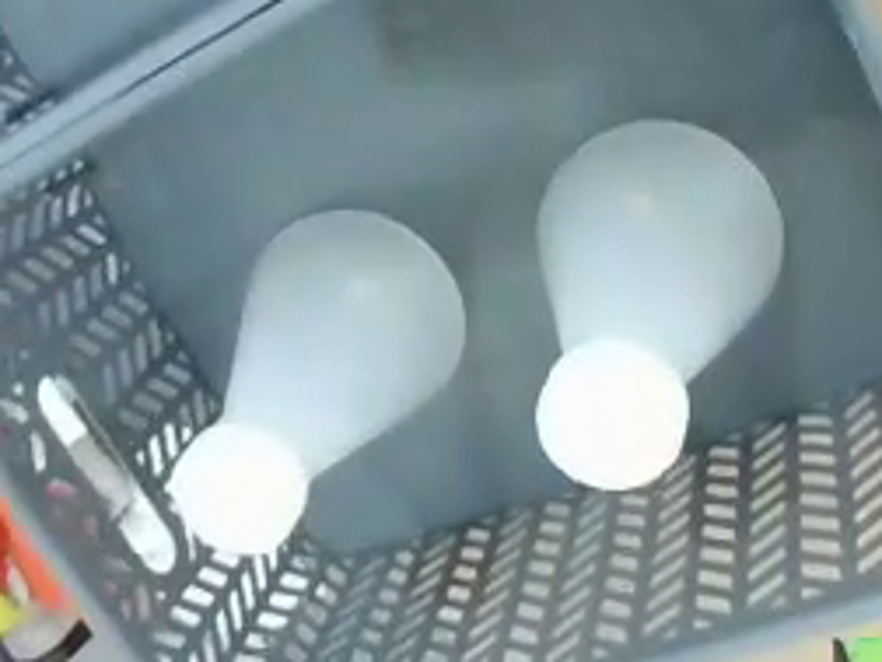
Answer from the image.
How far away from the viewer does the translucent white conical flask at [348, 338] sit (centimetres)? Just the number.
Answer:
41.1
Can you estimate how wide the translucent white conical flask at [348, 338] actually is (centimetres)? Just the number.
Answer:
5.9
